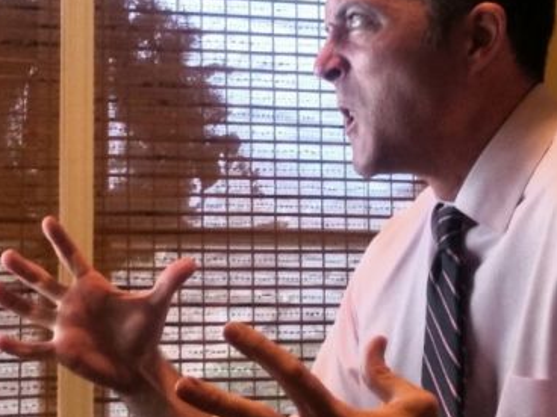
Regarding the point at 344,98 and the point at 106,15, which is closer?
the point at 344,98

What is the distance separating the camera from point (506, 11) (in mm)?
1469

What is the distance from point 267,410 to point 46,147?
5.16 feet

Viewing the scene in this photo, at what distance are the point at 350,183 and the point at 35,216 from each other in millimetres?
732

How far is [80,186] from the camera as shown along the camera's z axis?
2261mm

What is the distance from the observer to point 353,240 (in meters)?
2.53

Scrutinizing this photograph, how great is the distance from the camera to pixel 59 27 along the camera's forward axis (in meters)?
2.30

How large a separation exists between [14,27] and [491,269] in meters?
1.34

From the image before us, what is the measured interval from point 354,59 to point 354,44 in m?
0.02

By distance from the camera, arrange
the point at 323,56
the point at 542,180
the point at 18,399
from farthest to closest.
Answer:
the point at 18,399 → the point at 323,56 → the point at 542,180

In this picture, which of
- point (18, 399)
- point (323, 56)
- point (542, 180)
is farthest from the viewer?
point (18, 399)

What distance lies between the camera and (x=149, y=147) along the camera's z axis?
235 cm

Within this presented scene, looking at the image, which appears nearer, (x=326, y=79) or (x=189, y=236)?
(x=326, y=79)

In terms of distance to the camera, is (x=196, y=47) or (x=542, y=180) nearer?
(x=542, y=180)

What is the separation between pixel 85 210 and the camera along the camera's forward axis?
2.26 metres

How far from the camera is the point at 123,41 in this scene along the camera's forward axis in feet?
7.72

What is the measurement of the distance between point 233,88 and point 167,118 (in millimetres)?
173

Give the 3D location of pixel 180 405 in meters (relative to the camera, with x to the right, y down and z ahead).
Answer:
(-0.12, 0.25, 1.38)

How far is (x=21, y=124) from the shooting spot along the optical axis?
2257mm

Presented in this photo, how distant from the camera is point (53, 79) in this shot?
2.29 metres

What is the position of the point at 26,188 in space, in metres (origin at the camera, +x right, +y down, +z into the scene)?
(-0.53, -0.04, 2.25)

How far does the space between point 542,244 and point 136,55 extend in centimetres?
132

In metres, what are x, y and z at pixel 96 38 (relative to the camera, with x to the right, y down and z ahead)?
(-0.39, -0.37, 2.33)
